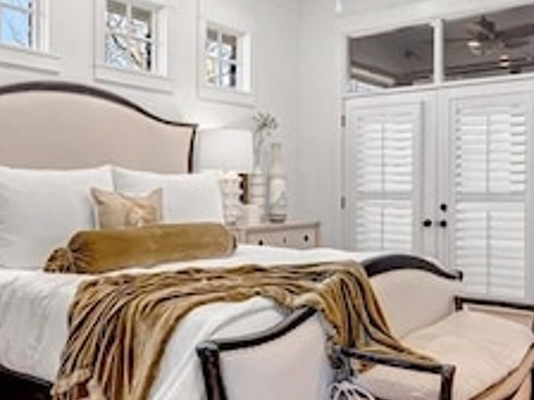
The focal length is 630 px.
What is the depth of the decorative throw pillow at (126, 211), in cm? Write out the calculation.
Endpoints: (93, 208), (161, 208)
Physical size ≈ 37.4 cm
Apparent size = 161 - 93 = 68 px
Distance from the camera = focal length · physical size / apparent size = 630 · 37.4 / 68 = 346.5 cm
